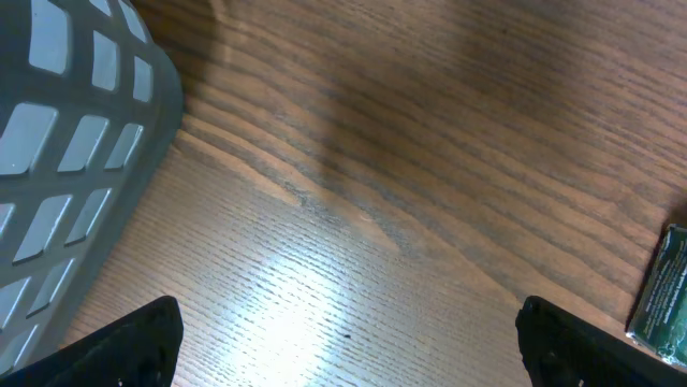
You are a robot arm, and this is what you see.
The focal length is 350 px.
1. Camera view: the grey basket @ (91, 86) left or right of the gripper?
left
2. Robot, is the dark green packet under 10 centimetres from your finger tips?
nope
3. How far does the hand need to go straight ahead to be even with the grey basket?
5.2 centimetres
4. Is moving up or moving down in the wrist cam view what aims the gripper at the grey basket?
up
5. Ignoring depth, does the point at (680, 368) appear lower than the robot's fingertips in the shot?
yep
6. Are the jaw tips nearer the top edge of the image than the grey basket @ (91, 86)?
nope
